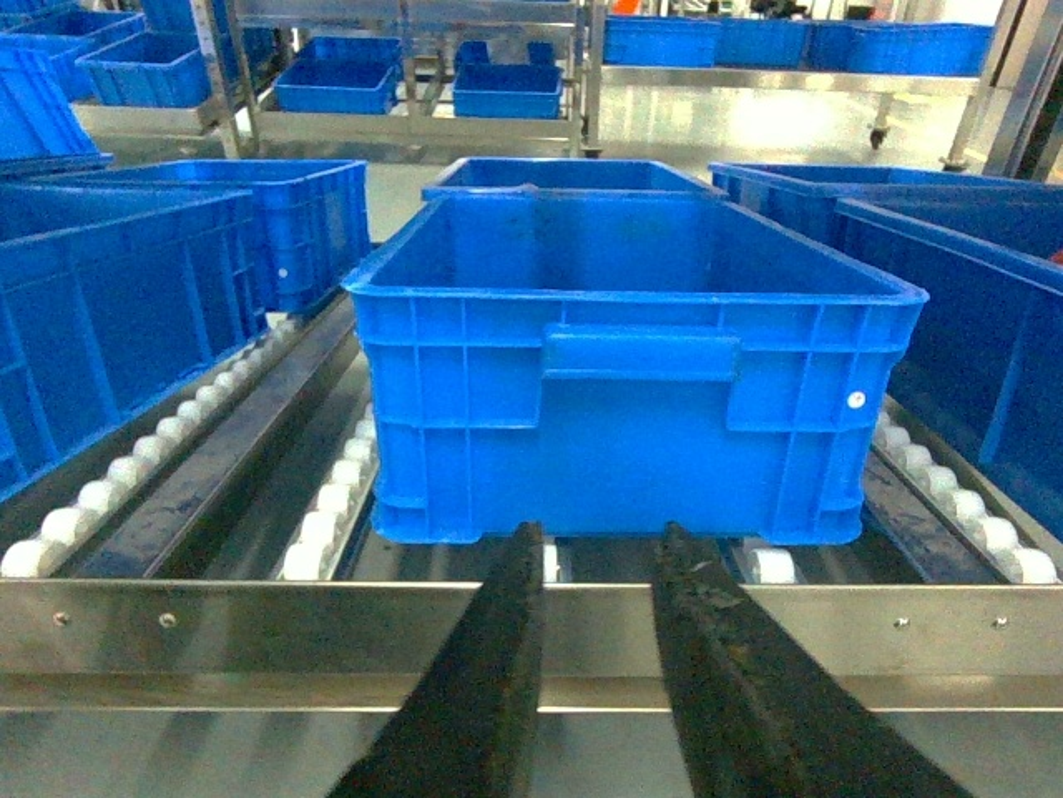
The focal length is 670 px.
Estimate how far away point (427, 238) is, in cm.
59.2
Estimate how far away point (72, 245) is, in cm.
49.4
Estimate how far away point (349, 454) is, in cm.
55.1
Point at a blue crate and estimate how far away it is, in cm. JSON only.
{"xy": [603, 364], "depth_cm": 35.2}
